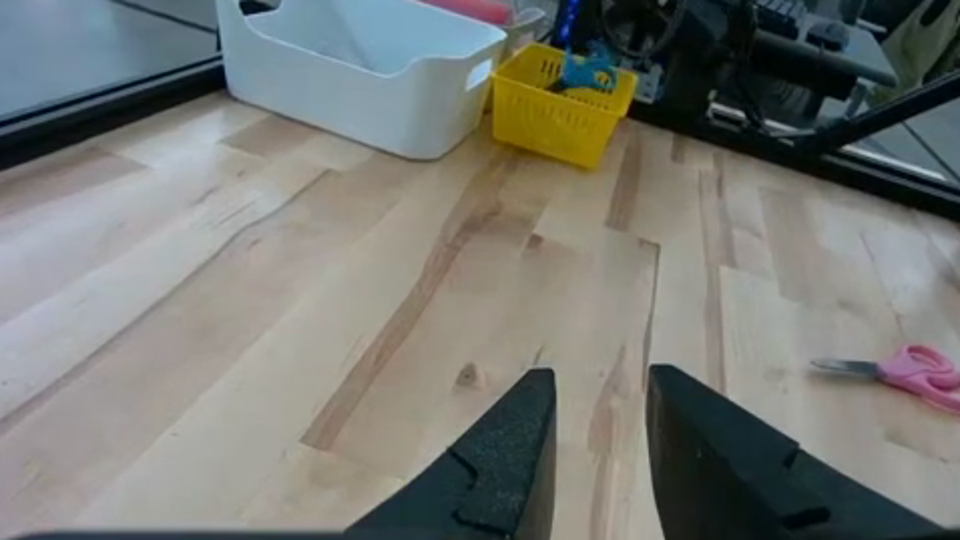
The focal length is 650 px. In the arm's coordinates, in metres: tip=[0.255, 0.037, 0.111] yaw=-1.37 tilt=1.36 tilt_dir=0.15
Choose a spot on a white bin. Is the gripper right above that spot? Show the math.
White bin: at (382, 93)
Where the gripper would land: below the picture
Error right in the picture ≈ -0.107 m
Error up in the picture ≈ 0.371 m
Picture right, in the arm's axes = (cos(yaw), sin(yaw)) = (cos(-1.37), sin(-1.37)) = (0.199, -0.980)
Picture up, in the arm's axes = (-sin(yaw), cos(yaw)) = (0.980, 0.199)
Move = error right × picture right + error up × picture up = -0.107 × (0.199, -0.980) + 0.371 × (0.980, 0.199) = (0.342, 0.179) m
Target = tip + move = (0.255, 0.037) + (0.342, 0.179) = (0.597, 0.216) m
Distance to move = √(0.342² + 0.179²) = 0.386 m
Lined up (within 0.02 m)? 0.386 ≥ 0.02, so no
